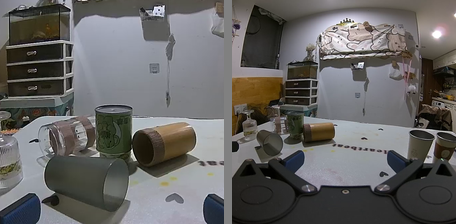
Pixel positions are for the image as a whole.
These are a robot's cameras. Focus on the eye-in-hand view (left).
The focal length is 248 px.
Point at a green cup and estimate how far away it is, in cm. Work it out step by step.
Pixel: (113, 132)
Edge pixels: (95, 133), (132, 133)
Span in the image = 132 - 95 = 37 px
Actual span ≈ 6.9 cm
Distance = focal length × actual span / span in the image = 248 × 6.9 / 37 = 46.2 cm
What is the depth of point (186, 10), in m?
1.195
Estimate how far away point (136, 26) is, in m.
1.256
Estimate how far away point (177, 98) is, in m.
1.370
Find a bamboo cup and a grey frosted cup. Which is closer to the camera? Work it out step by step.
Bamboo cup: at (164, 143), depth ≈ 44.9 cm
Grey frosted cup: at (86, 181), depth ≈ 31.7 cm
Comparison: 31.7 < 44.9
Closer: grey frosted cup
